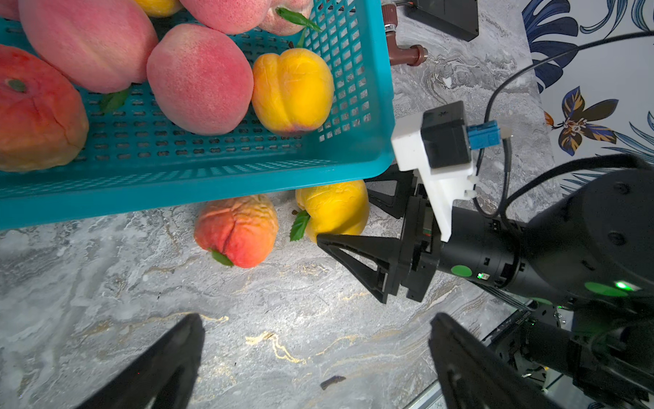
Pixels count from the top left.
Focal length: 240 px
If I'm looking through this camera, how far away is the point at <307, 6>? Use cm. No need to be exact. Approx. 23 centimetres.
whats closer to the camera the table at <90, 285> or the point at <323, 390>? The table at <90, 285>.
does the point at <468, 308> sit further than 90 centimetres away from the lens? No.
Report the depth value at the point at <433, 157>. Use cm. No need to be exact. Approx. 16 centimetres.
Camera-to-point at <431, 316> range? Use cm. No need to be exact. Approx. 37 centimetres.
